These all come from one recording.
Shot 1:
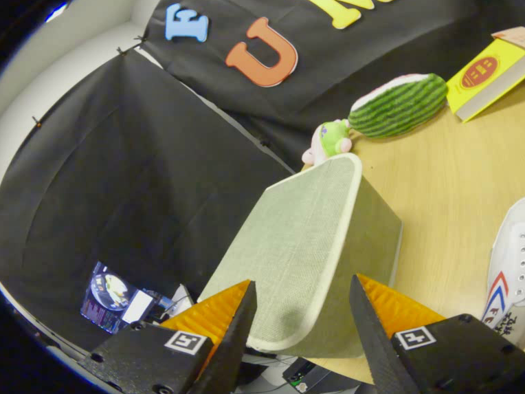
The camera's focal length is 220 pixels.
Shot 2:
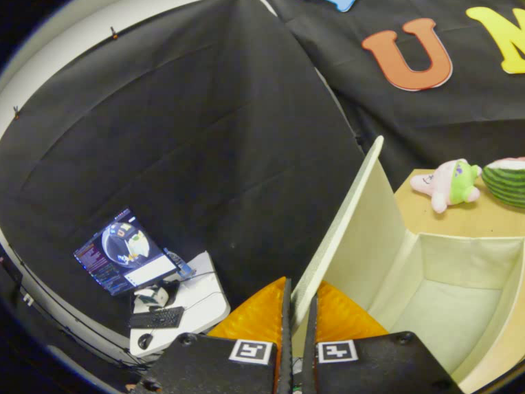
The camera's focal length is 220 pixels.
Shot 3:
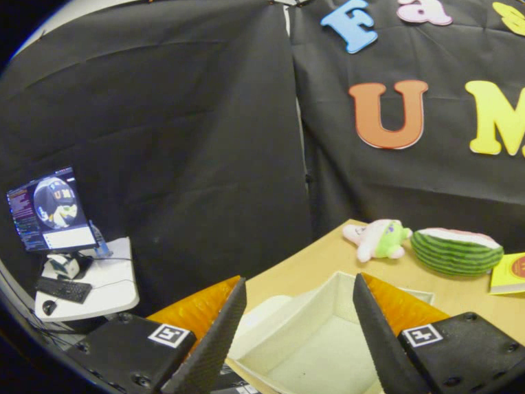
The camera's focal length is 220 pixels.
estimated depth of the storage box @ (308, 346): 350 millimeters
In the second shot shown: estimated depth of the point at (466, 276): 246 millimeters
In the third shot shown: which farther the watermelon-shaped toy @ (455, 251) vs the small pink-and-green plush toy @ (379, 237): The small pink-and-green plush toy
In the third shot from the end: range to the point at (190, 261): 1112 millimeters
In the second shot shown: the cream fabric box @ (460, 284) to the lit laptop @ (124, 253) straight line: 1096 millimeters
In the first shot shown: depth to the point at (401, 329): 65 millimeters
